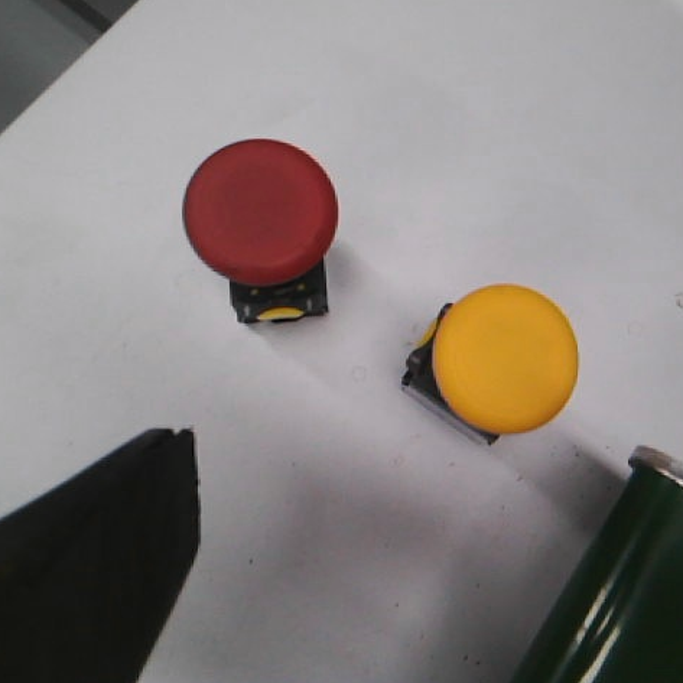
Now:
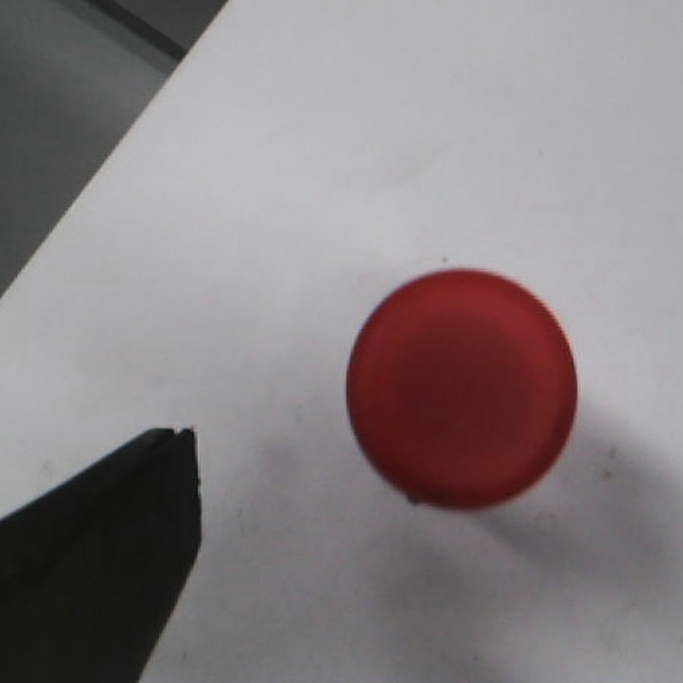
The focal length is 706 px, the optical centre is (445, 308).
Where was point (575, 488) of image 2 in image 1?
[383, 350]
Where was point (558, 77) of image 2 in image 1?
[402, 55]
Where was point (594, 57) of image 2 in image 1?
[431, 44]
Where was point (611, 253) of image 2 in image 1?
[429, 185]
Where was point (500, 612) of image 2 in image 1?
[316, 433]
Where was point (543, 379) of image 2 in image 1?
[315, 207]
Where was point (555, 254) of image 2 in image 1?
[386, 182]
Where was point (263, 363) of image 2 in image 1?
[153, 238]
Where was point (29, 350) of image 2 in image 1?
out of view
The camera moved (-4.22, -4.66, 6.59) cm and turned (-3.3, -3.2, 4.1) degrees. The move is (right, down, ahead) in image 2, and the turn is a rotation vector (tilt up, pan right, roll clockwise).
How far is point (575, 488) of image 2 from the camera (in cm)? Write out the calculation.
Same point in image 1: (383, 350)
Lens distortion: small
Without the rotation = (383, 350) rotated by (3.3, 3.2, -4.1) degrees = (424, 312)
Shift in y = 312 - 488 = -176 px
Pixels from centre = 312 - 308 = 4 px
Depth = (focal length * move down - pixels from centre * move ahead) / shift = (706 * (-4.66) - 4 * 6.59) / (-176) = (-3289.96 - 26.36) / (-176) = -3316.32 / (-176) = 18.8 cm
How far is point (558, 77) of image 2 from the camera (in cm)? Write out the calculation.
Same point in image 1: (402, 55)
Lens distortion: small
Without the rotation = (402, 55) rotated by (3.3, 3.2, -4.1) degrees = (421, 11)
Shift in x = 421 - 558 = -137 px
Pixels from centre = 421 - 445 = -24 px
Depth = (focal length * move right - pixels from centre * move ahead) / shift = (706 * (-4.22) - (-24) * 6.59) / (-137) = (-2979.32 - (-158.16)) / (-137) = -2821.16 / (-137) = 20.6 cm
